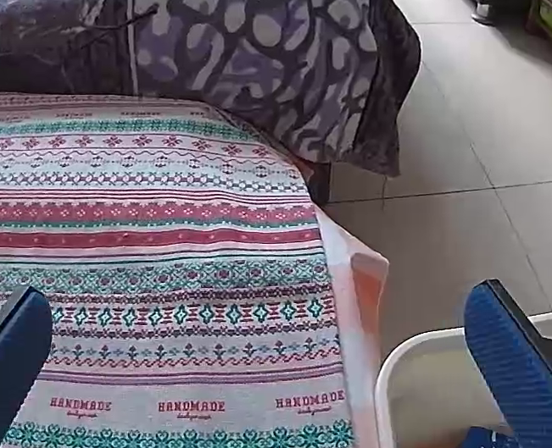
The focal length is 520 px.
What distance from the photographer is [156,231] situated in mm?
401

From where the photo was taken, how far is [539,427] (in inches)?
3.15

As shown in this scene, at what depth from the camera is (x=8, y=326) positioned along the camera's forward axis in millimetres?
93

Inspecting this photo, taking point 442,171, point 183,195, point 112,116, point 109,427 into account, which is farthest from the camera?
point 442,171

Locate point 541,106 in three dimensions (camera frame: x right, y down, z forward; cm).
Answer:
(55.1, -22.6, 96.2)

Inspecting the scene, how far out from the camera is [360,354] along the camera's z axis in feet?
1.093

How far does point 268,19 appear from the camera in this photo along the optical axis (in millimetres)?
546

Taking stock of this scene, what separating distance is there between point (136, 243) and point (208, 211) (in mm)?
64

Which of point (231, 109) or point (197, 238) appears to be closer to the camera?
point (197, 238)

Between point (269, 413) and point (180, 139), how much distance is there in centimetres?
28.4

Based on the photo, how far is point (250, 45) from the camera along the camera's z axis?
21.81 inches

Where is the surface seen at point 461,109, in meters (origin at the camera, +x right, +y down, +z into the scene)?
(0.366, -0.216, 0.963)

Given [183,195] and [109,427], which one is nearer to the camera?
[109,427]

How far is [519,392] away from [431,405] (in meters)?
0.331

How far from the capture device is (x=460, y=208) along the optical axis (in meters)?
0.782

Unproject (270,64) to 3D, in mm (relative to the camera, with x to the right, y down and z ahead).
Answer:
(-6, -176, 560)

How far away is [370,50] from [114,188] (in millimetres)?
330

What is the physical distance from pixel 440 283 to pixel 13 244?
53.4 centimetres

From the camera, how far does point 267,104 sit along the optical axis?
583mm

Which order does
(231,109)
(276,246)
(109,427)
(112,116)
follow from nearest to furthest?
(109,427)
(276,246)
(112,116)
(231,109)

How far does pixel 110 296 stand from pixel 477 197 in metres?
0.627

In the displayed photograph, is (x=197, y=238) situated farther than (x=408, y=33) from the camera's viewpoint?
No

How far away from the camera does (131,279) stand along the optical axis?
376 millimetres
